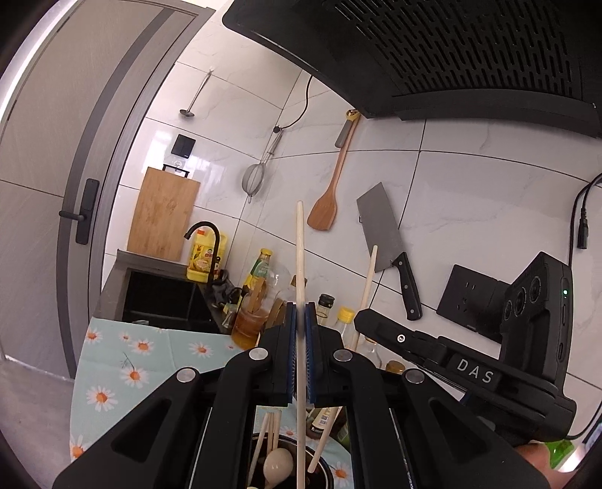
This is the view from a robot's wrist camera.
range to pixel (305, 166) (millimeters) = 741
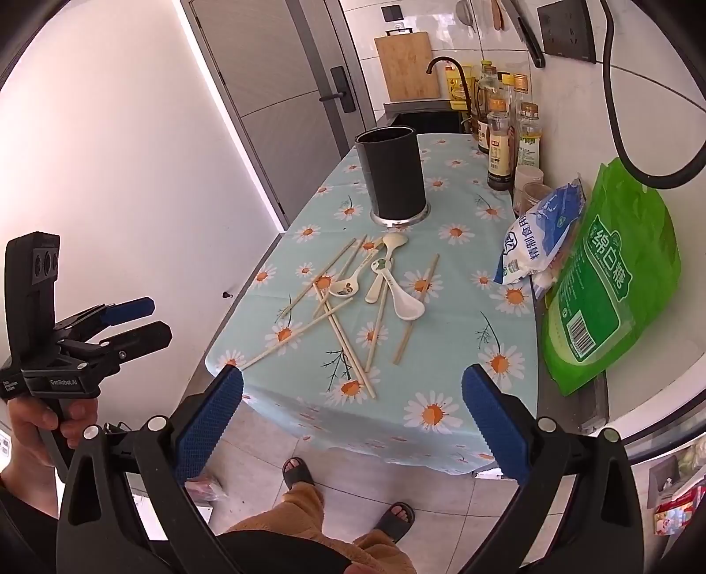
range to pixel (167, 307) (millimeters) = 1308
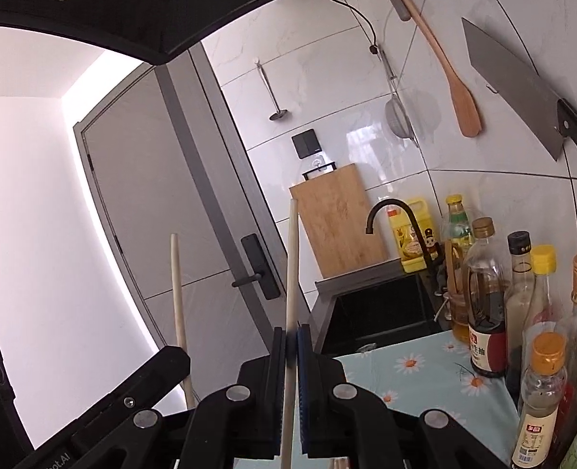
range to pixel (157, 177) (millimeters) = 1259
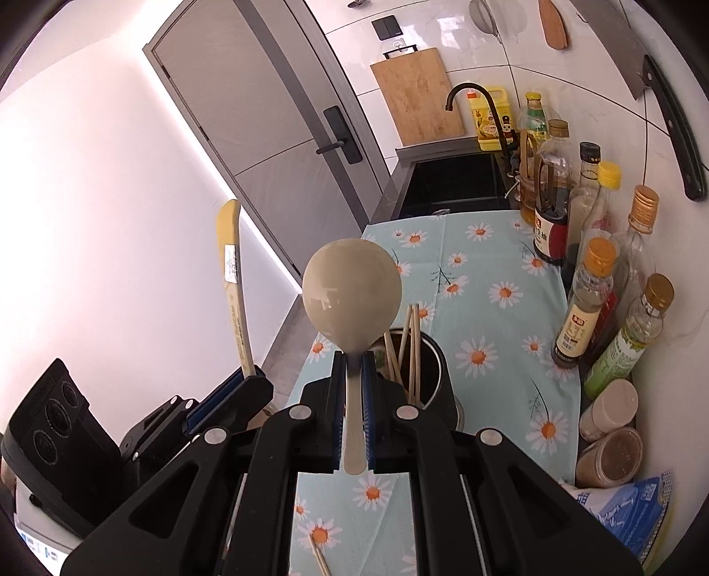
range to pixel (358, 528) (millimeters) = 261
